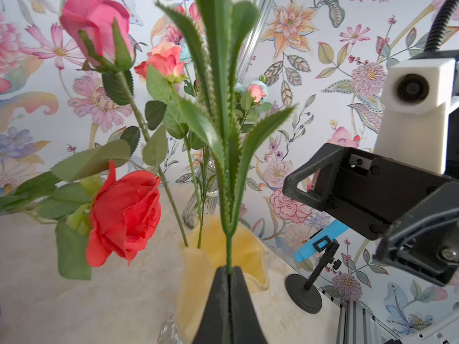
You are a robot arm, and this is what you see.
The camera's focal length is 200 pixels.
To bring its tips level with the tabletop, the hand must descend 34.5 centimeters.
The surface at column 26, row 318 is 0.0 centimeters above the tabletop.
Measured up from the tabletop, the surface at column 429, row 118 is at 45.7 centimeters.
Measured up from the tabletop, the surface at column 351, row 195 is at 38.2 centimeters.
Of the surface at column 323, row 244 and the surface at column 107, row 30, the surface at column 107, row 30 is higher.
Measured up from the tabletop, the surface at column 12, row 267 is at 0.0 centimeters.
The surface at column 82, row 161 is 33.3 centimeters above the tabletop.
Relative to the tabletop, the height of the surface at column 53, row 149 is 14.7 centimeters.
